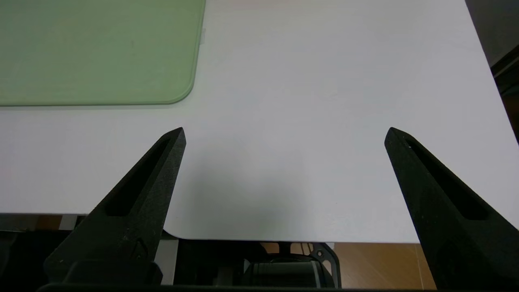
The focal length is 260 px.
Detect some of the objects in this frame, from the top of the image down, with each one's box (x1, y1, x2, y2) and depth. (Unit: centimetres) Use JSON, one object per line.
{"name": "green tray", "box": [0, 0, 205, 105], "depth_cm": 39.6}
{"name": "black metal device", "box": [40, 128, 519, 292], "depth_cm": 6.8}

